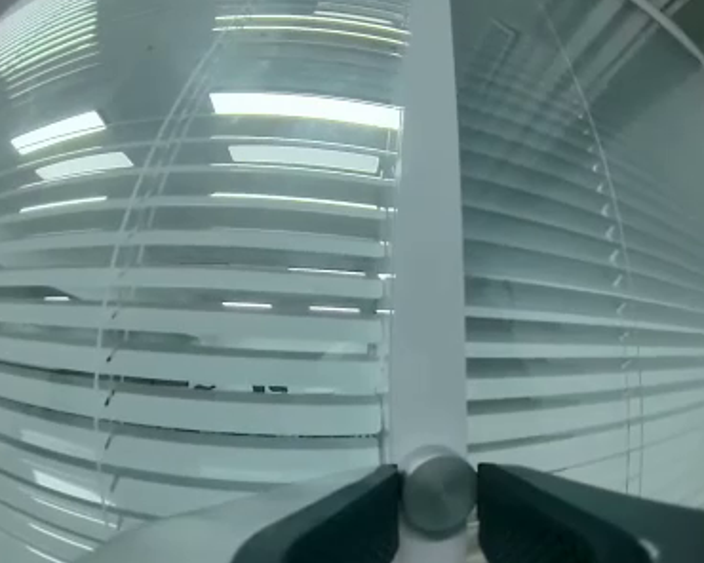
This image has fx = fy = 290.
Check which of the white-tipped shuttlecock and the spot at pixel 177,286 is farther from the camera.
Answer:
not in the image
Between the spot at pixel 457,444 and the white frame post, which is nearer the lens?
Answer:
the spot at pixel 457,444
